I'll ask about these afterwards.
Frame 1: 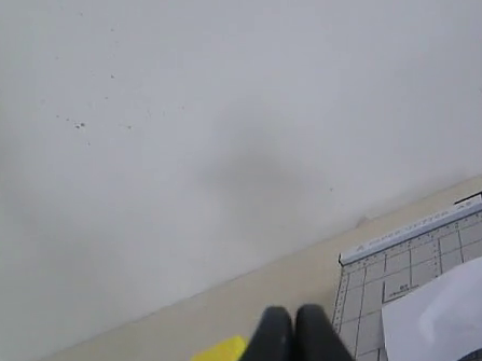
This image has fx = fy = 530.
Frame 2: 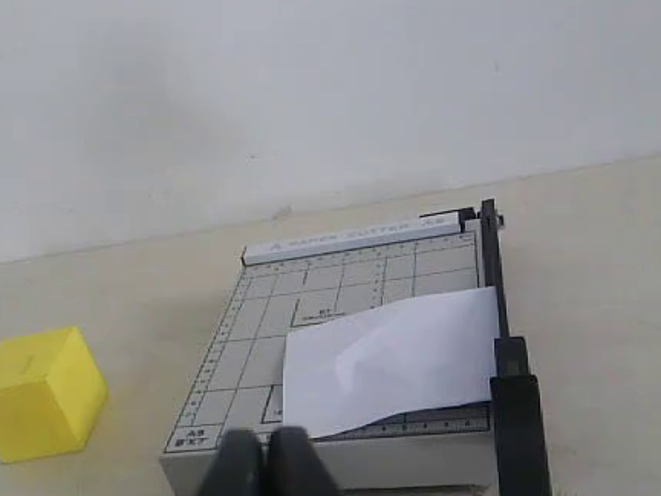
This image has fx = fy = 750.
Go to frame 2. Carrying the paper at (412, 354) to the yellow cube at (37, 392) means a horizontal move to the left in the frame.
